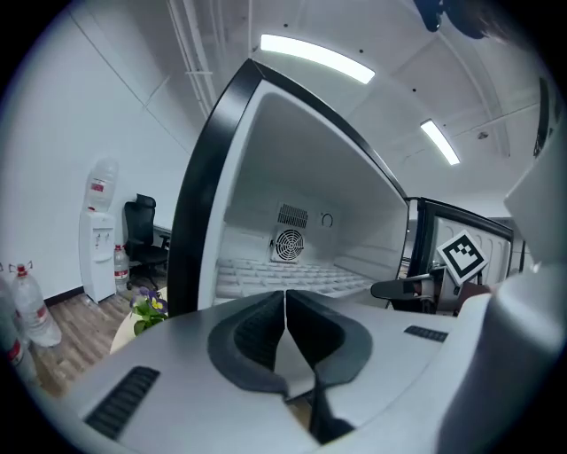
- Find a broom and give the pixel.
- I can't spot any broom.
- How far off is point x=172, y=238 from whoever took this picture? Reply in plain English.
- Roughly 6.8 centimeters.
- round fan visible? Answer yes or no.
- Yes.
